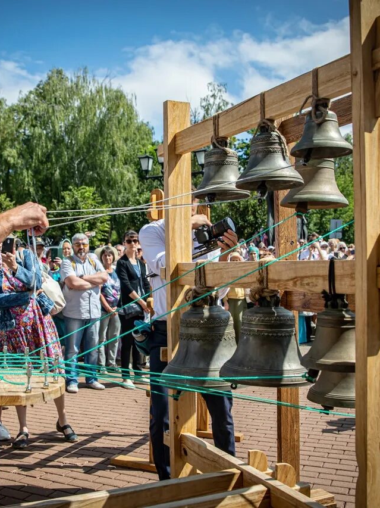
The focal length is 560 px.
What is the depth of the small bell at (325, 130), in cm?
271.7
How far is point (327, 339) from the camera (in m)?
2.324
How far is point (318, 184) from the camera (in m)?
3.225
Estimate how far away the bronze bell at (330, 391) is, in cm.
251.2
